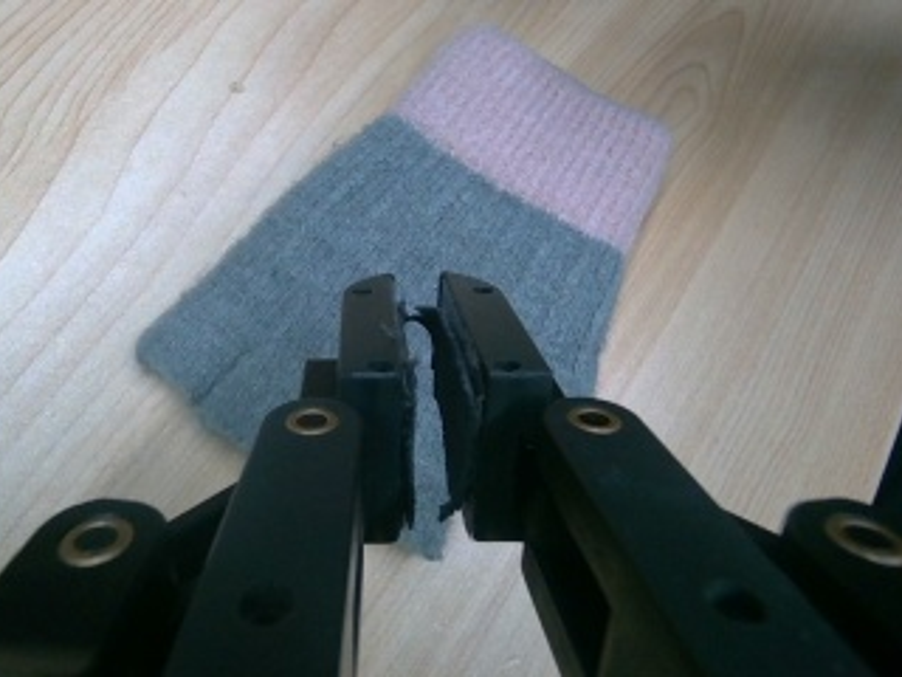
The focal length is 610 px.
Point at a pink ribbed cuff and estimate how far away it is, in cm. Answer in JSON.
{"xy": [567, 148], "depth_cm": 20.7}
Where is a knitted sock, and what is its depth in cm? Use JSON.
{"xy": [491, 184], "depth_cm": 19.5}
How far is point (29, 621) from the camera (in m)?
0.05
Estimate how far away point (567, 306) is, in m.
0.19
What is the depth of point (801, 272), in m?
0.21
